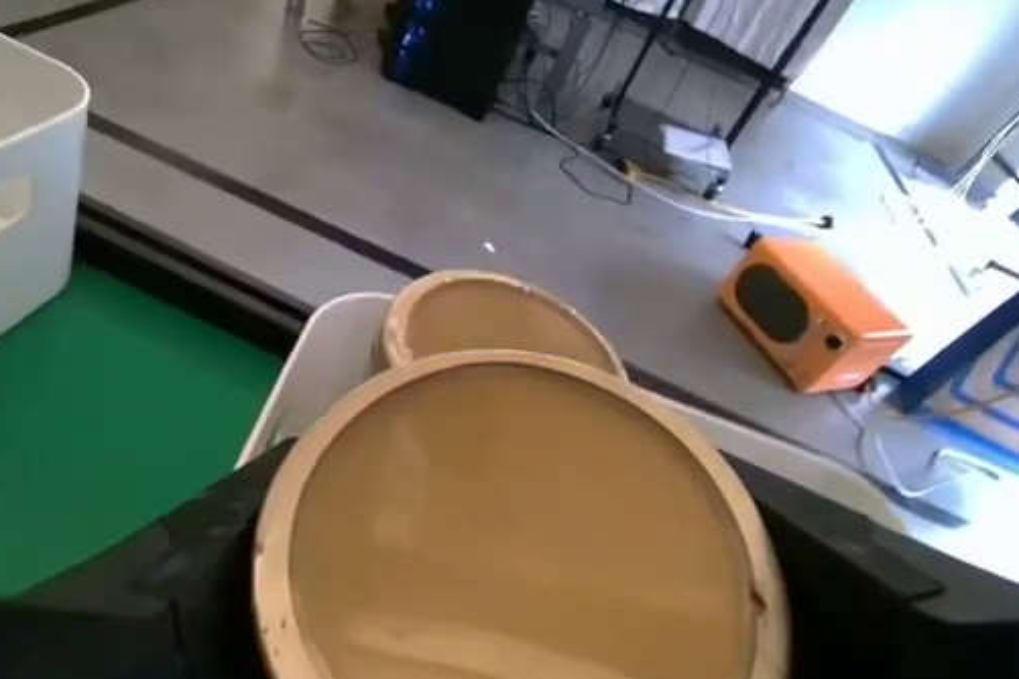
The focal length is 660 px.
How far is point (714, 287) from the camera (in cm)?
230.6
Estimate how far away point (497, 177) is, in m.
2.374
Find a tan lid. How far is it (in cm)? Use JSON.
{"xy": [517, 570], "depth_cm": 8.1}
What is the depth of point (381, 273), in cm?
176.9
